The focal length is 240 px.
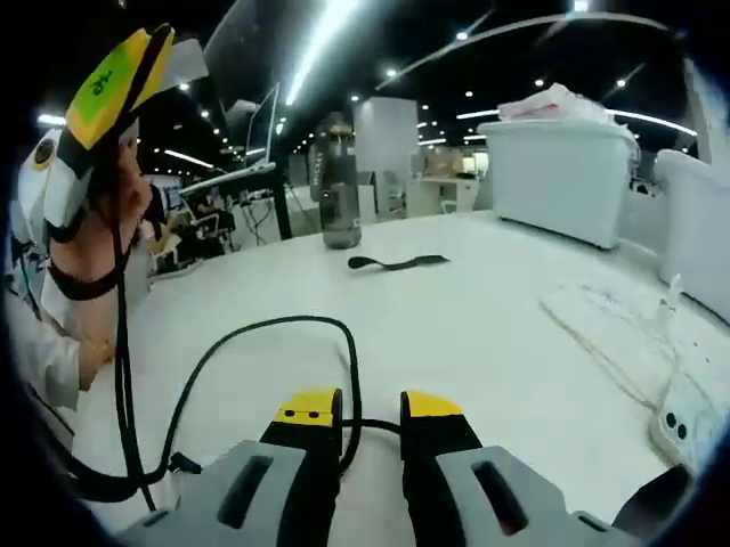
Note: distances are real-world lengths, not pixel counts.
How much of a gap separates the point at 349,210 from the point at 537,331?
333 mm

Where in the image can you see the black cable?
(218, 342)

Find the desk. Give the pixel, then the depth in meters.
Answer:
(491, 331), 0.187 meters

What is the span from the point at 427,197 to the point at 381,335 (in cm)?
375.5

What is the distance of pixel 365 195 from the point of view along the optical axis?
2.140 metres

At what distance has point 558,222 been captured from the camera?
44.4 centimetres

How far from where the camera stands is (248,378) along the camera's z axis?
14.9 cm

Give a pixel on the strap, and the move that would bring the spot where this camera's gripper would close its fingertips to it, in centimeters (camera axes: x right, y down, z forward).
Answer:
[397, 263], offset (1.7, -7.1, 20.5)

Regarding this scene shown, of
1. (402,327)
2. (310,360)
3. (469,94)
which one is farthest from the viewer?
(469,94)

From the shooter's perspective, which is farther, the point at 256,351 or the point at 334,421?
the point at 256,351

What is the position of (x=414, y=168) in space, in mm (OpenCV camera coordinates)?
(628, -1803, 3758)

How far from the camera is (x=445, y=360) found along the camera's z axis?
16.2 cm

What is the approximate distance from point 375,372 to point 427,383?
36 mm

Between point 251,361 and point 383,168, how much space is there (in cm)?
483.6

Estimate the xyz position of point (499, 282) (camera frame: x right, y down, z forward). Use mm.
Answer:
(149, 9, 270)

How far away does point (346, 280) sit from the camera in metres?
0.299

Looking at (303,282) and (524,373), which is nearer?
(524,373)

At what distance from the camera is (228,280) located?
32.2cm

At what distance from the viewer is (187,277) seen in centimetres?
34.7

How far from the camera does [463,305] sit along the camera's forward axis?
0.229 metres
